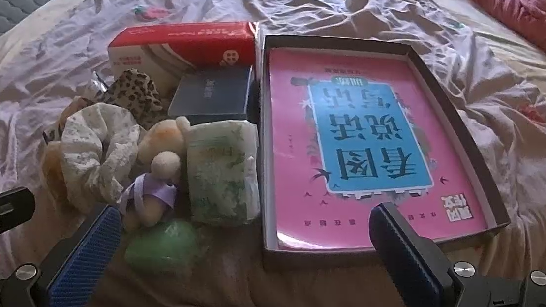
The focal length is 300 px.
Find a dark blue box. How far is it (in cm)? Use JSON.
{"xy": [212, 97], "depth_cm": 28.2}
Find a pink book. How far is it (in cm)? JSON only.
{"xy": [352, 127], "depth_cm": 31.9}
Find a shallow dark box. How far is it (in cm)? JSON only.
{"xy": [446, 104], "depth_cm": 31.2}
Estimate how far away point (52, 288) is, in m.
0.057
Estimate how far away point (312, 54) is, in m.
0.419
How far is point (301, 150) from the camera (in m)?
0.297
